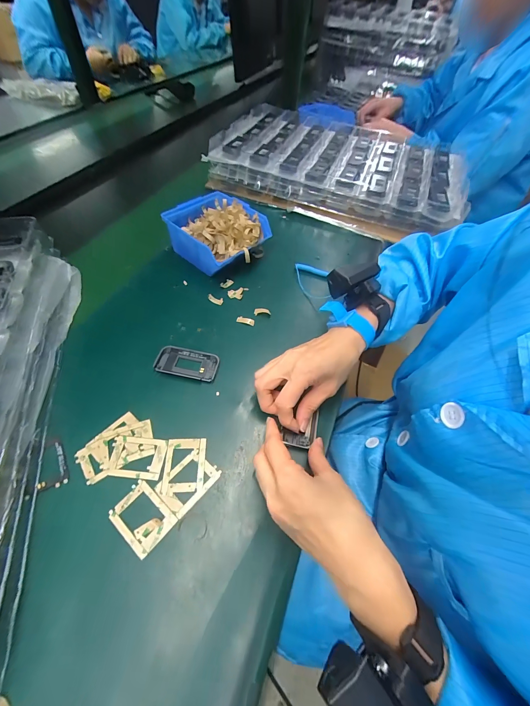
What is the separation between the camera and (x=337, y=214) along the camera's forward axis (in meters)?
0.568

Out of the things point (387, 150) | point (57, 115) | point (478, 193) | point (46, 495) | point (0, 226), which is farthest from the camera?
point (57, 115)

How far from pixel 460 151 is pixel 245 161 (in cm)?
52.6

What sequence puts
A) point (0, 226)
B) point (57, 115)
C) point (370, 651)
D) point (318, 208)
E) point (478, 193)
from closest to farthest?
point (370, 651) < point (0, 226) < point (318, 208) < point (478, 193) < point (57, 115)

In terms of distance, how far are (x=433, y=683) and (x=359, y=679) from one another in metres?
0.055

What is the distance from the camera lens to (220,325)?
1.323 feet

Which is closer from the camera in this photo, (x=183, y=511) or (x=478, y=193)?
(x=183, y=511)

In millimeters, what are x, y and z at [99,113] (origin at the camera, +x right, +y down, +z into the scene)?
(-590, -857, 1021)

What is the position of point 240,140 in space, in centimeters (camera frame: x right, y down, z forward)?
(-5.3, -45.9, 61.6)

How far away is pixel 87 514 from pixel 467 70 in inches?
46.06

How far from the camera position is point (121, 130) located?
1089 mm

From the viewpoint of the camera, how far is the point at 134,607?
226 mm

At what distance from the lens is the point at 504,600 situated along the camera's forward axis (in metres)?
0.168

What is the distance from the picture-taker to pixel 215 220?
44.1cm

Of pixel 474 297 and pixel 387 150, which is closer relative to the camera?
pixel 474 297

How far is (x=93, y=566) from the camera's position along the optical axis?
23.9cm

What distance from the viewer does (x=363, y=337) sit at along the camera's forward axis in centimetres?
32.4

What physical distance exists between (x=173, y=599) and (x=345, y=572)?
0.465ft

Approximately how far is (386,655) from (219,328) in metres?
0.345

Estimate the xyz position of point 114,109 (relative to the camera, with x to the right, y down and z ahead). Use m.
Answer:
(-0.541, -0.878, 1.027)

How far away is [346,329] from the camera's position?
0.326 meters

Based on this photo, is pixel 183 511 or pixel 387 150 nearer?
pixel 183 511

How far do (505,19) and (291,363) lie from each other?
94.3cm
